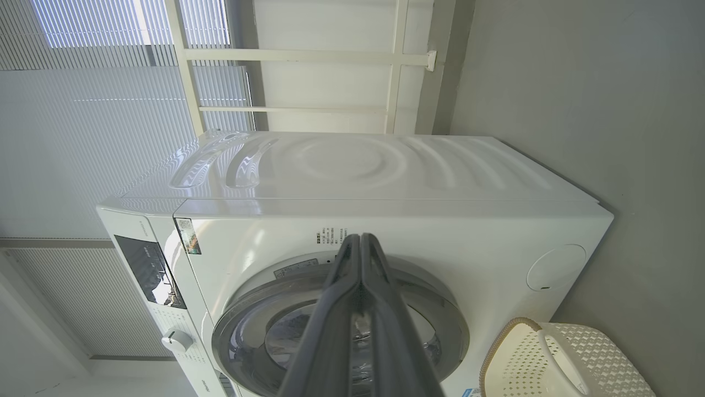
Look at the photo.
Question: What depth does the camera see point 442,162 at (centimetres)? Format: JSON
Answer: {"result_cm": 50.4}

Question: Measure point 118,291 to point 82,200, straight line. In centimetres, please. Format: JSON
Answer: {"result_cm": 65.1}

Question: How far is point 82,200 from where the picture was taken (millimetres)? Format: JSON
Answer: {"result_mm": 1290}

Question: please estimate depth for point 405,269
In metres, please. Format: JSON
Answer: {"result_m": 0.393}

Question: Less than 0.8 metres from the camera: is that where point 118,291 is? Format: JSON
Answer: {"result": false}

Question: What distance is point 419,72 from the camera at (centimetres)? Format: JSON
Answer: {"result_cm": 109.4}

